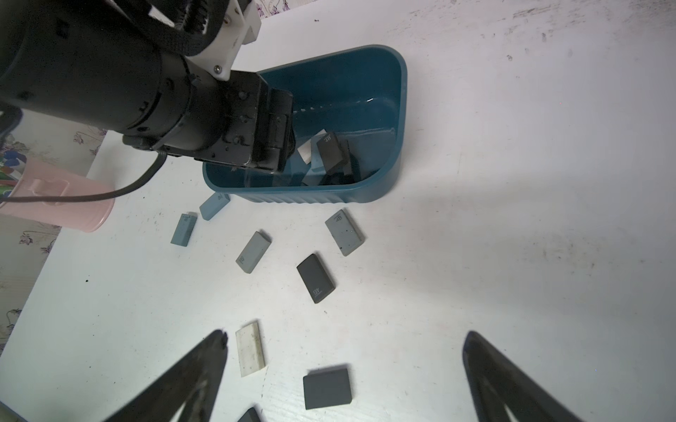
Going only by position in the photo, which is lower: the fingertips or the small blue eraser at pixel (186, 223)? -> The fingertips.
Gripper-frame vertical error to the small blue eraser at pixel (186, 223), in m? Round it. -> down: 0.09
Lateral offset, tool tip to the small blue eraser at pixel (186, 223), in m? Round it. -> left: 0.23
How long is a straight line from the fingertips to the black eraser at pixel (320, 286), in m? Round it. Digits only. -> 0.16
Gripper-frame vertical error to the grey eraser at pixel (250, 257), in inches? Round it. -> down: 4
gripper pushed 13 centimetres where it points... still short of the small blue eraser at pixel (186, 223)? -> Yes.
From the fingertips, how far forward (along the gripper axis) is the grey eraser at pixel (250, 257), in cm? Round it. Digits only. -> 18
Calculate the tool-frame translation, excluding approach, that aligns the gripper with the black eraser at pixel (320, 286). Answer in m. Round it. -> left: 0.02; down: 0.09
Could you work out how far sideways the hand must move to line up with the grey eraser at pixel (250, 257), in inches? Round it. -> left: 5
